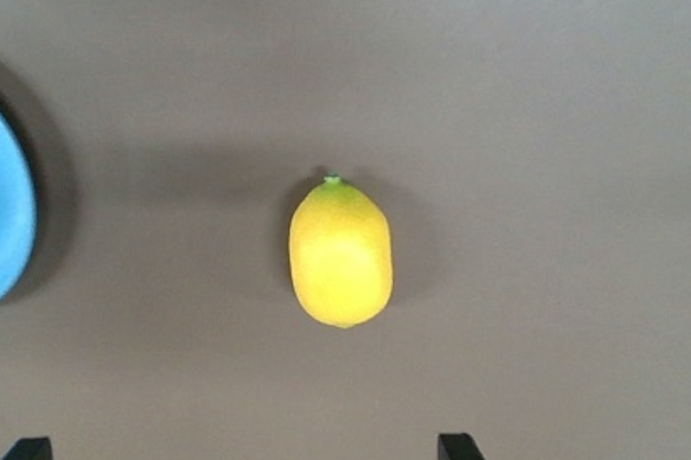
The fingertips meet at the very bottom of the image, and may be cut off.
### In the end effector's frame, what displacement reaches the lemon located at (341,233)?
Right 41 mm, up 21 mm, forward 206 mm.

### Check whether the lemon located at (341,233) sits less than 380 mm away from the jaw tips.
Yep.

